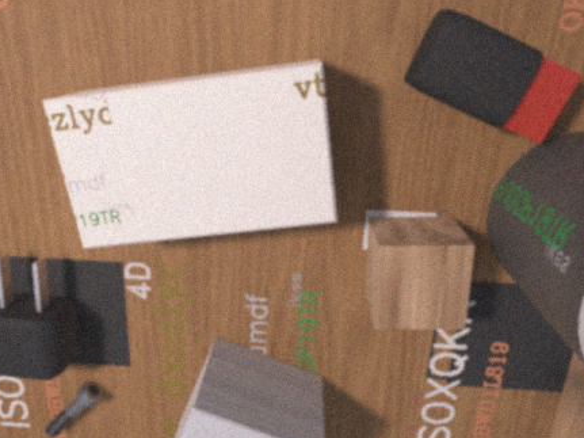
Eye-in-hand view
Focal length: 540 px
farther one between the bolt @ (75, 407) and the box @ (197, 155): the bolt
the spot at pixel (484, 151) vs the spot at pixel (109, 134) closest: the spot at pixel (109, 134)
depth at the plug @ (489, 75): 15.0 cm
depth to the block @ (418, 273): 16.0 cm
